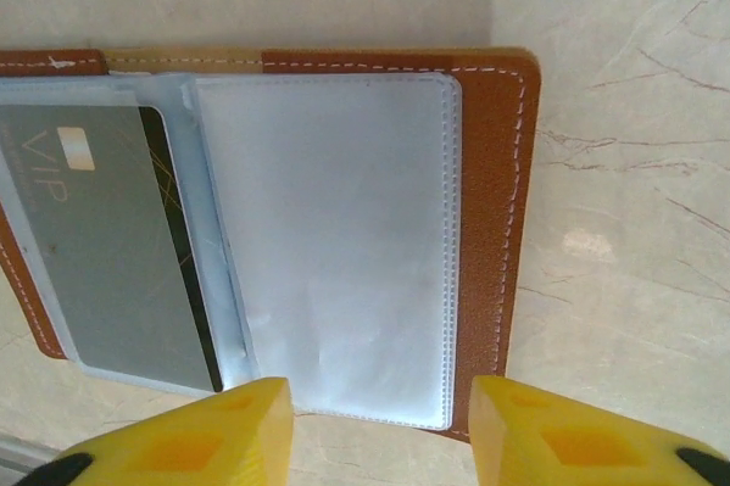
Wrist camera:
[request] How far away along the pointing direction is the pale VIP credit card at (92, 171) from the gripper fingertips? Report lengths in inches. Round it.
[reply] 2in from the fingertips.
